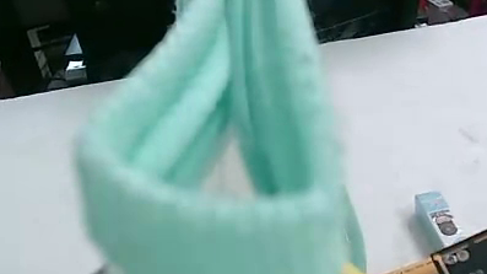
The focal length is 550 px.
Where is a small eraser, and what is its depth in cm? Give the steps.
Pixel: (436, 221)
Opposite edges: (420, 227), (451, 211)
Size in the image = sqrt((451 - 420)^2 + (227 - 211)^2) = 35 px
True size: about 2.1 cm
Distance from the camera = focal length * true size / size in the image = 550 * 2.1 / 35 = 33.0 cm
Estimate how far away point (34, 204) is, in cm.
39.6
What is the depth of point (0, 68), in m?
1.560
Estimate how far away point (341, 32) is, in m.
0.757
